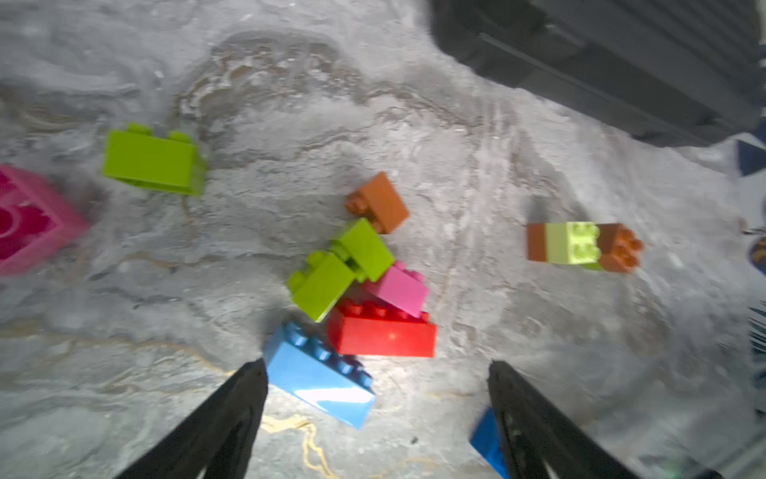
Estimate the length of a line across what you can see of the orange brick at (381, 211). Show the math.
Real span ≈ 3.3 cm
Endpoints: (362, 185), (394, 230)
Span in pixels = √((394 - 362)² + (230 - 185)²) = 55 px
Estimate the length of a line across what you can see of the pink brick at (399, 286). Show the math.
Real span ≈ 2.4 cm
Endpoints: (390, 304), (408, 270)
Span in pixels = √((408 - 390)² + (304 - 270)²) = 38 px
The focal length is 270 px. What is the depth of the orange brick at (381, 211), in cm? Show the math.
Depth = focal length · real span / span in pixels = 270 · 3.3 / 55 = 16.2 cm
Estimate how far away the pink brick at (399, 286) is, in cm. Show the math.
Depth = focal length · real span / span in pixels = 270 · 2.4 / 38 = 17.1 cm
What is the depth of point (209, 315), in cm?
15.5
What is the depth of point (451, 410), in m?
0.215
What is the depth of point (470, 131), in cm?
23.5
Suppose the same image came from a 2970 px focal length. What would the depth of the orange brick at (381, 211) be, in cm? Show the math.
Depth = focal length · real span / span in pixels = 2970 · 3.3 / 55 = 178.2 cm
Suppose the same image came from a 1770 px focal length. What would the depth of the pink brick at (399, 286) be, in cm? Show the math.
Depth = focal length · real span / span in pixels = 1770 · 2.4 / 38 = 111.8 cm
